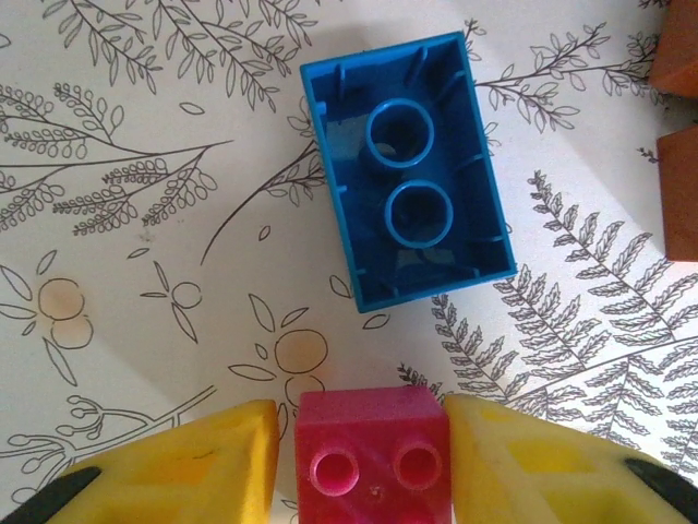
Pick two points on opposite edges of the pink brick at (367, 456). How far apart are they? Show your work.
True size: about 3.0 cm
Endpoints: (296, 458), (450, 454)
Size in the image = sqrt((450 - 296)^2 + (458 - 454)^2) = 154 px
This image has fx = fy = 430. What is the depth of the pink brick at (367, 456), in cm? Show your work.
Depth = focal length * true size / size in the image = 430 * 3.0 / 154 = 8.4 cm
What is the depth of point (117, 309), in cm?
10.0
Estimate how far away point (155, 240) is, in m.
0.100
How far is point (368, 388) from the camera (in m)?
0.104
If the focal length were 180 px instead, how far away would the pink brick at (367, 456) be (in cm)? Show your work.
Depth = focal length * true size / size in the image = 180 * 3.0 / 154 = 3.5 cm
